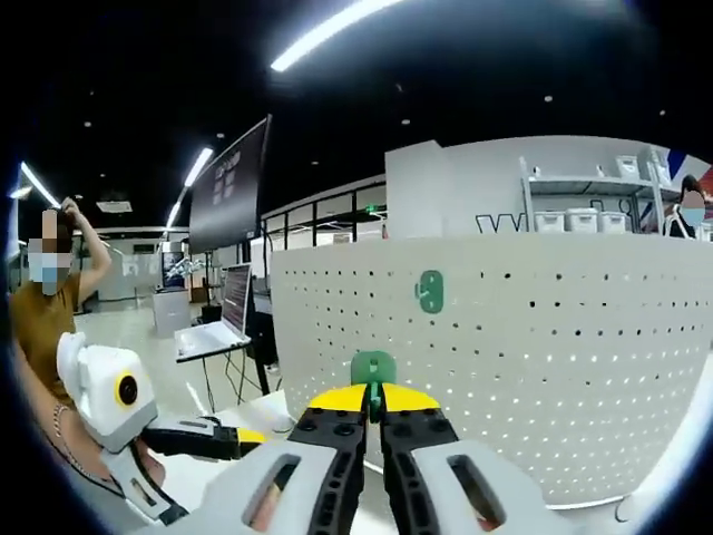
seated hook position in the image - column 429, row 290
pegboard position in the image - column 500, row 334
laptop (x, y) - column 217, row 328
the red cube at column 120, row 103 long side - not in view
